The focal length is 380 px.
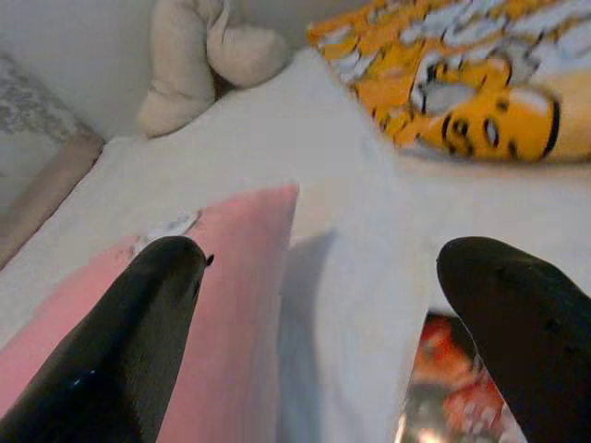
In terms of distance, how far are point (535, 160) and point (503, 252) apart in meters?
0.326

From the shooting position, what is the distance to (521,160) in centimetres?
35.9

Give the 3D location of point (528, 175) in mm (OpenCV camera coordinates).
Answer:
(219, -41, 349)

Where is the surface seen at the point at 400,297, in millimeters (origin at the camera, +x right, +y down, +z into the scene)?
(89, 66, 315)

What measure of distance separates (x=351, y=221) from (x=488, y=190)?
0.462ft

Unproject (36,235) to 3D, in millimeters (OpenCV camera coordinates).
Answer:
(-613, 38, 888)

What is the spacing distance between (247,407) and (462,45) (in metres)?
0.621

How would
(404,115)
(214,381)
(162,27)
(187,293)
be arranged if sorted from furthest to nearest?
(162,27) → (404,115) → (214,381) → (187,293)

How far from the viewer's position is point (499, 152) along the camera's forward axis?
36.1 centimetres

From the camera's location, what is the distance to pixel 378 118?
0.553 meters

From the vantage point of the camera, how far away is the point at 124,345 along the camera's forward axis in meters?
0.061

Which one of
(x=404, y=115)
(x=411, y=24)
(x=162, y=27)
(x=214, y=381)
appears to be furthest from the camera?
(x=162, y=27)

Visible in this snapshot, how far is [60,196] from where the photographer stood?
102.5cm

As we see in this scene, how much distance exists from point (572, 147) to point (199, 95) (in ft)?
2.992

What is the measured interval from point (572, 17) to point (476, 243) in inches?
24.01

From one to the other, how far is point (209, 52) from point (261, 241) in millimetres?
848

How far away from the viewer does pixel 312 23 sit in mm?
1097

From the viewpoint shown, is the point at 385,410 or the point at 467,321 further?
the point at 385,410

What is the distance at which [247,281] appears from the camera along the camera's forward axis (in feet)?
0.884

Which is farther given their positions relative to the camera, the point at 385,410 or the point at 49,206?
the point at 49,206

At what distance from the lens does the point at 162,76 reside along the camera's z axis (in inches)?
39.88

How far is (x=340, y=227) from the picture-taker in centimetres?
42.1

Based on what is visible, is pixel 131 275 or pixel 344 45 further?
pixel 344 45
